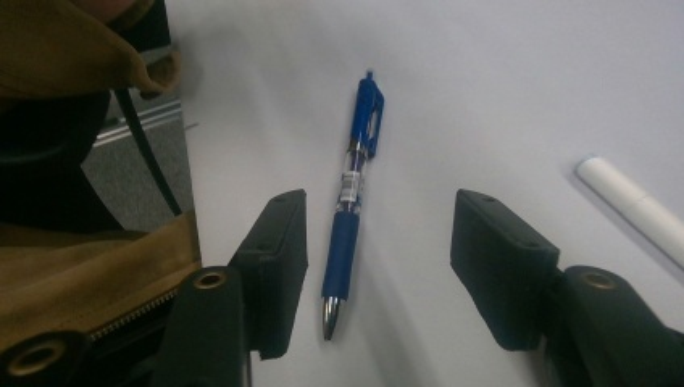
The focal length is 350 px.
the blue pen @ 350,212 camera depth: 16.2 cm
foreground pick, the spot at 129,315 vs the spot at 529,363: The spot at 529,363
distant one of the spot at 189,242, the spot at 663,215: The spot at 189,242
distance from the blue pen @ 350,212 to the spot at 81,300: 13.8 cm
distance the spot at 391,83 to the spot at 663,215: 14.5 cm
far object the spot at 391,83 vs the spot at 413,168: The spot at 391,83
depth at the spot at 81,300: 16.9 cm
